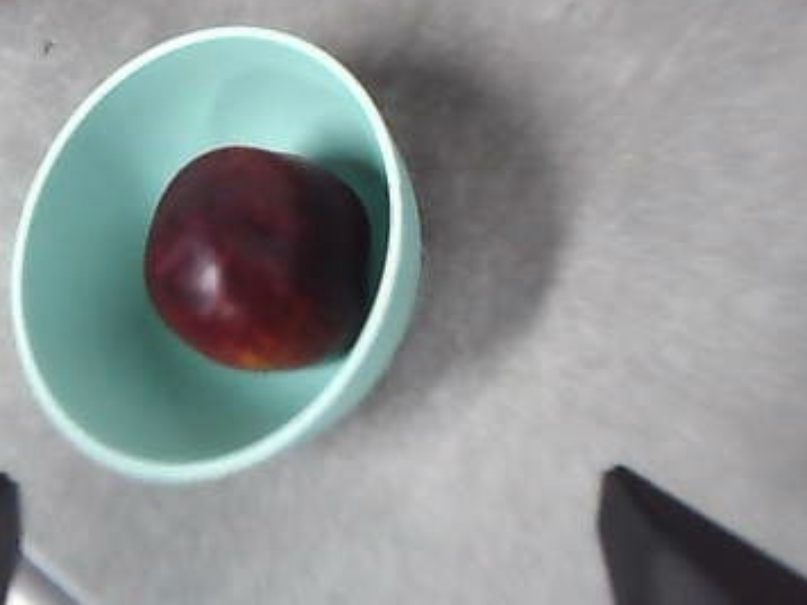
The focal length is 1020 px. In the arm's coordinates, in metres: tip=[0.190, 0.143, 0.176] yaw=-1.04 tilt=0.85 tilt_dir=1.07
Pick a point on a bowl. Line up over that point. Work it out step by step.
Bowl: pixel (71, 343)
Going straight down, the gripper lands at: (624, 559)
Offset right in the image ≈ -0.136 m
Offset up in the image ≈ 0.058 m
Image right, in the arm's axes = (cos(yaw), sin(yaw)) = (cos(-1.04), sin(-1.04)) = (0.506, -0.862)
Image up, in the arm's axes = (-sin(yaw), cos(yaw)) = (0.862, 0.506)
Move = offset right * image right + offset up * image up = -0.136 * (0.506, -0.862) + 0.058 * (0.862, 0.506) = (-0.019, 0.147) m
New position = tip + move = (0.190, 0.143) + (-0.019, 0.147) = (0.171, 0.290) m
Distance to move = sqrt((-0.019)^2 + 0.147^2) = 0.148 m
Lined up before the move (within 0.02 m)? 0.148 >= 0.02, so no
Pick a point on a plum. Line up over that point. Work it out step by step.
Plum: pixel (255, 257)
Going straight down, the gripper lands at: (624, 559)
Offset right in the image ≈ -0.068 m
Offset up in the image ≈ 0.069 m
Image right, in the arm's axes = (cos(yaw), sin(yaw)) = (cos(-1.04), sin(-1.04)) = (0.506, -0.862)
Image up, in the arm's axes = (-sin(yaw), cos(yaw)) = (0.862, 0.506)
Move = offset right * image right + offset up * image up = -0.068 * (0.506, -0.862) + 0.069 * (0.862, 0.506) = (0.025, 0.094) m
New position = tip + move = (0.190, 0.143) + (0.025, 0.094) = (0.215, 0.237) m
Distance to move = sqrt(0.025^2 + 0.094^2) = 0.097 m
Lined up before the move (within 0.02 m)? 0.097 >= 0.02, so no
